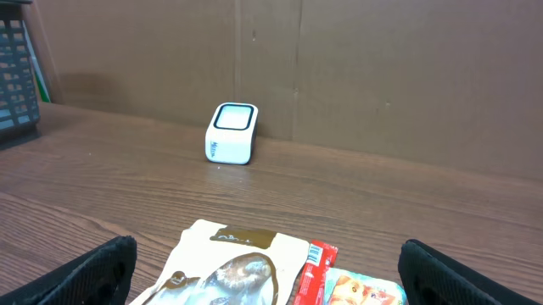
If a crop box centered on the white barcode scanner were slid until it was centered on the teal packet at [353, 288], would it slide left or right?
Right.
Which way do you tap the white barcode scanner, left or right in this view, to close the gap between it and the teal packet at [353, 288]?
Right.
Which has less clearance from the photo's top edge, the red packet at [323, 252] or the white barcode scanner?
The white barcode scanner.
If a ripple spread out evenly in all directions from the camera, which object would it pass first, the red packet at [323, 252] or the white barcode scanner?
The red packet.
